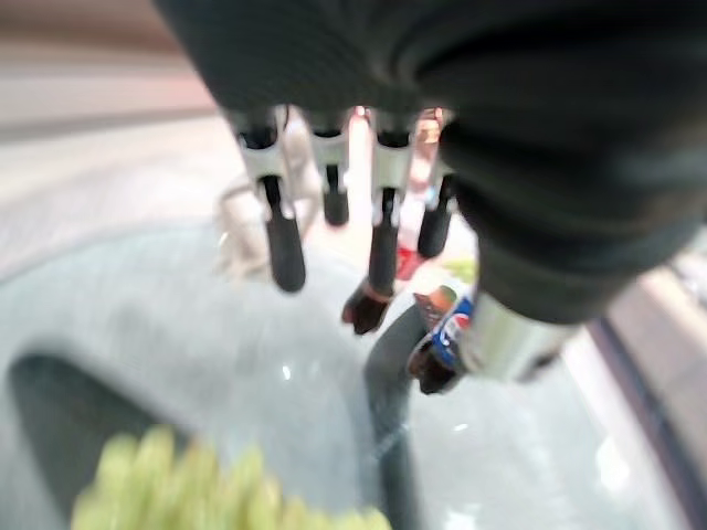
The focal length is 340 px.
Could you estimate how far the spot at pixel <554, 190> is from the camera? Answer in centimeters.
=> ~5.3 cm
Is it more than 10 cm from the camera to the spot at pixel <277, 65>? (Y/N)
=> N
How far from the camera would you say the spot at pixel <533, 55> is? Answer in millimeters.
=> ~45 mm
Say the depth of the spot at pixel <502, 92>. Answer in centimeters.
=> ~5.2 cm
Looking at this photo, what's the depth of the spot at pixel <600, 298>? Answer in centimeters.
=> ~6.5 cm
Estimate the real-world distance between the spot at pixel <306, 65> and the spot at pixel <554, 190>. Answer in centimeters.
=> ~5.1 cm
